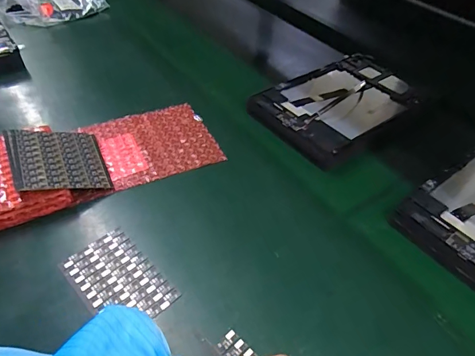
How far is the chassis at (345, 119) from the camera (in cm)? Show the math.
Edge pixels: (247, 111), (421, 98)
Actual size: about 24.8 cm
Size in the image = sqrt((421 - 247)^2 + (111 - 98)^2) = 174 px
Focal length: about 380 px
Depth = focal length * actual size / size in the image = 380 * 24.8 / 174 = 54.2 cm
